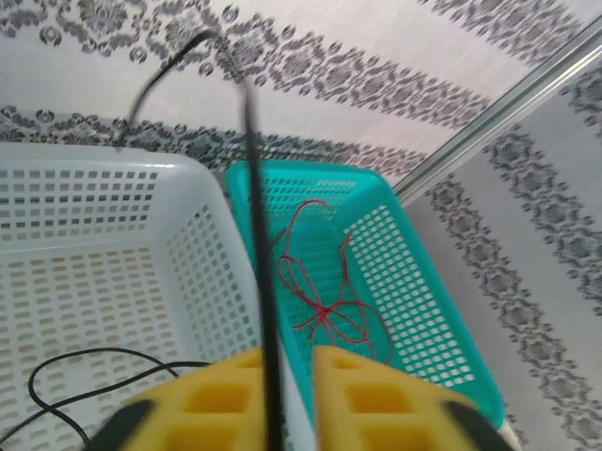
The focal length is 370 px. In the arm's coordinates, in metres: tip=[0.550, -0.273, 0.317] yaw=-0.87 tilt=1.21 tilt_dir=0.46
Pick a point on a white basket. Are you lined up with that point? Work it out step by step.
White basket: pixel (94, 169)
Spot straight below the gripper: below the picture
Error right in the picture: about -0.084 m
Error up in the picture: about 0.199 m
Picture right, in the arm's axes = (cos(yaw), sin(yaw)) = (cos(-0.87), sin(-0.87)) = (0.645, -0.764)
Picture up, in the arm's axes = (-sin(yaw), cos(yaw)) = (0.764, 0.645)
Move = error right * picture right + error up * picture up = -0.084 * (0.645, -0.764) + 0.199 * (0.764, 0.645) = (0.098, 0.193) m
New position = tip + move = (0.550, -0.273) + (0.098, 0.193) = (0.648, -0.080) m
Distance to move = sqrt(0.098^2 + 0.193^2) = 0.216 m
Lined up (within 0.02 m)? 0.216 >= 0.02, so no
